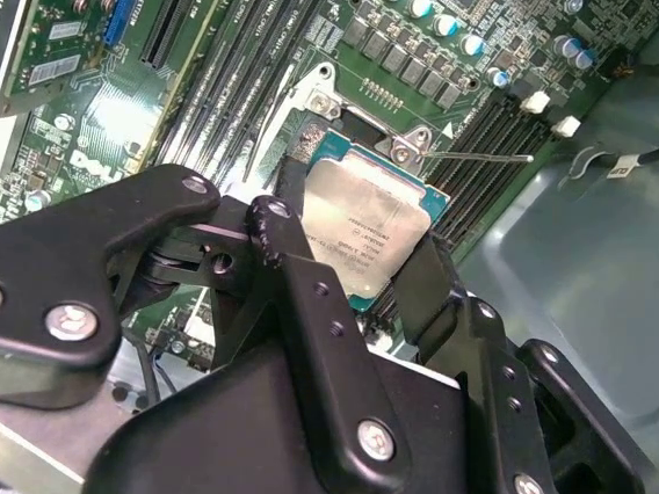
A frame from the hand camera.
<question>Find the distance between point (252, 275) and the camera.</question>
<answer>10.6 centimetres</answer>
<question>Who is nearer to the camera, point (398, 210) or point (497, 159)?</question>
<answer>point (398, 210)</answer>
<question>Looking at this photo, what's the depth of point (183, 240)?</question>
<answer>9.9 centimetres</answer>
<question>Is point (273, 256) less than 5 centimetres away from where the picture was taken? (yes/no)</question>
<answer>no</answer>
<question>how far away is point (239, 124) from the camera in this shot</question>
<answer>21.8 centimetres</answer>
